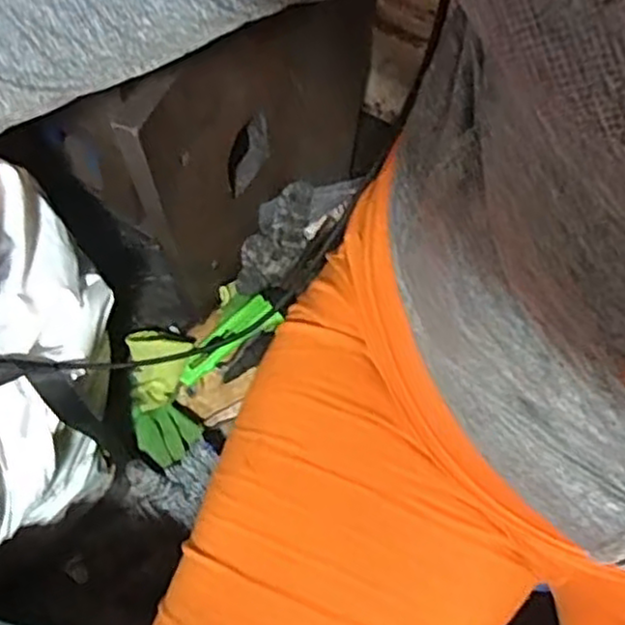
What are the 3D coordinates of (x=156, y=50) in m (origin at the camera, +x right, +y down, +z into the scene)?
(-0.089, -0.145, 0.409)

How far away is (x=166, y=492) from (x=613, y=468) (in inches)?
19.64

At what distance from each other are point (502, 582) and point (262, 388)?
18.8 cm

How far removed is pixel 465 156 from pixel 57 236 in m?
0.45

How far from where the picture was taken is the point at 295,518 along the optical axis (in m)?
0.40

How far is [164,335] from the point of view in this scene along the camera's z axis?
2.569 ft

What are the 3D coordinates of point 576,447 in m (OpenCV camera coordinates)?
(0.116, 0.062, 0.337)

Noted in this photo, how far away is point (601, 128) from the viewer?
20.1 centimetres

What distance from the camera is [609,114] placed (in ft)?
0.64

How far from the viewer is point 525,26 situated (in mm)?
201

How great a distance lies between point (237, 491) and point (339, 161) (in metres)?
0.50

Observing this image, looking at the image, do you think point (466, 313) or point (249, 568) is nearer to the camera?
point (466, 313)

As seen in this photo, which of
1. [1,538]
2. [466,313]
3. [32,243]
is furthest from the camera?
[32,243]

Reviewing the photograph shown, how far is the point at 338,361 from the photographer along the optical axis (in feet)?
1.42

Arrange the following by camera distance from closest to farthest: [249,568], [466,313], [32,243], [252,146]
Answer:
[466,313] → [249,568] → [32,243] → [252,146]

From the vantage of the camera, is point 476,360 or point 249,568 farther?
point 249,568

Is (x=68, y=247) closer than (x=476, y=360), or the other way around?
(x=476, y=360)

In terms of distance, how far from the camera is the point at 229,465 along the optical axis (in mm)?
436

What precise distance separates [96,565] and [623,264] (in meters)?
0.64

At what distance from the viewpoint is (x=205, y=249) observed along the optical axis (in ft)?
2.46

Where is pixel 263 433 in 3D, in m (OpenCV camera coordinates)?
(-0.031, 0.075, 0.435)

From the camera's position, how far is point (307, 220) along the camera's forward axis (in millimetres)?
845

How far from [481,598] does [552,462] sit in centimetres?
12.8
